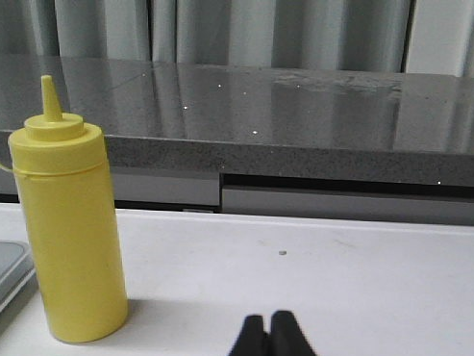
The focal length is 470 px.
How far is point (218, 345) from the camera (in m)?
0.375
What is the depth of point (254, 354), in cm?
9.1
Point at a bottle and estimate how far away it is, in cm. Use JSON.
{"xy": [58, 153], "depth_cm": 30.2}
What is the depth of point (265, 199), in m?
0.603
